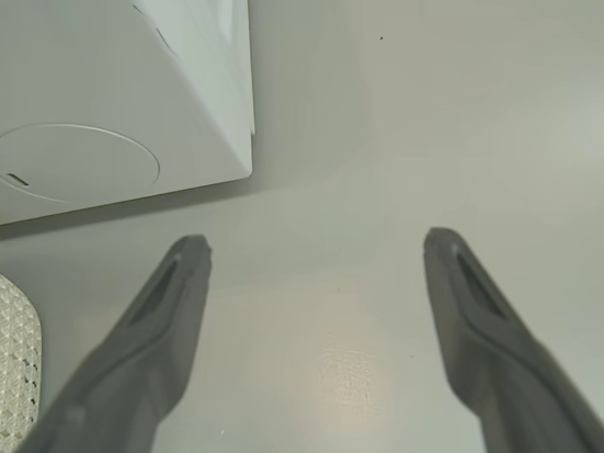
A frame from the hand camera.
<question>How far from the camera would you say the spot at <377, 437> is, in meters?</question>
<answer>approx. 0.334 m</answer>
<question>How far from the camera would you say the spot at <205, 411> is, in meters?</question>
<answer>approx. 0.363 m</answer>
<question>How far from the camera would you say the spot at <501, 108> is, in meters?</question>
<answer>approx. 0.399 m</answer>
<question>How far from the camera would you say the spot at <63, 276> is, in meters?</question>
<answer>approx. 0.422 m</answer>
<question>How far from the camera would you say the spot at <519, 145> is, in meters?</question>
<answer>approx. 0.385 m</answer>
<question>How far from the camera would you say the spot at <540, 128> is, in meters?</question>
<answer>approx. 0.385 m</answer>
